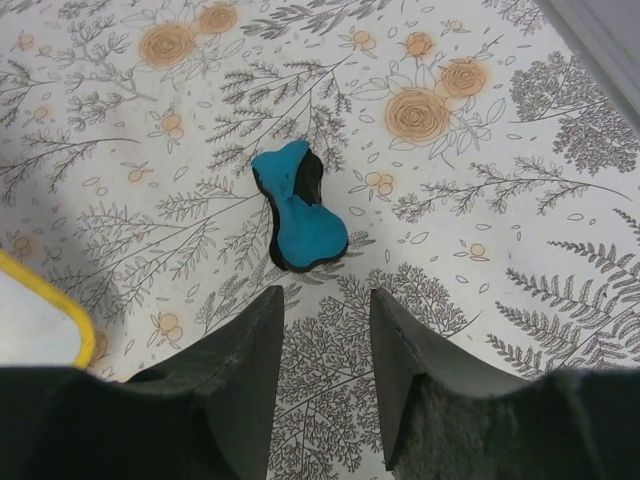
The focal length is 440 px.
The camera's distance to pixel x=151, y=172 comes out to 27.1 cm.
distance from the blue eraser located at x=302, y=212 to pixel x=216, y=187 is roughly 7.0 cm
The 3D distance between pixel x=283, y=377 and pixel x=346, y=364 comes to 3.3 cm.
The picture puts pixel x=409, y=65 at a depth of 28.1 cm.
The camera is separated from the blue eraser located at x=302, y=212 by 22.3 cm.
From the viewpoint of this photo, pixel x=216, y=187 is 26.4 cm away.
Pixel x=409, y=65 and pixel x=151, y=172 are 17.8 cm apart.
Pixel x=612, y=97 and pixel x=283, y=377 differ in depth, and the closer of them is pixel x=283, y=377.
